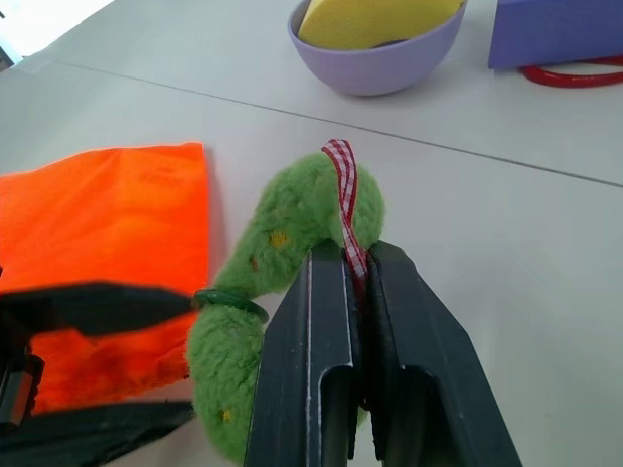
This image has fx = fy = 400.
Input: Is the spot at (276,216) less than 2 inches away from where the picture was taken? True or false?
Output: false
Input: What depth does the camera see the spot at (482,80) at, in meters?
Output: 0.304 meters
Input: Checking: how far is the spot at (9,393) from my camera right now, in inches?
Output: 5.2 inches
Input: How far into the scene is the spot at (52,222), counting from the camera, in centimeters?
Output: 28.4 centimeters
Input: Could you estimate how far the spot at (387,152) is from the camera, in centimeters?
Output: 28.1 centimeters
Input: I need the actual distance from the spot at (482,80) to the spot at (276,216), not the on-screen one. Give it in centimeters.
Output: 27.2 centimeters
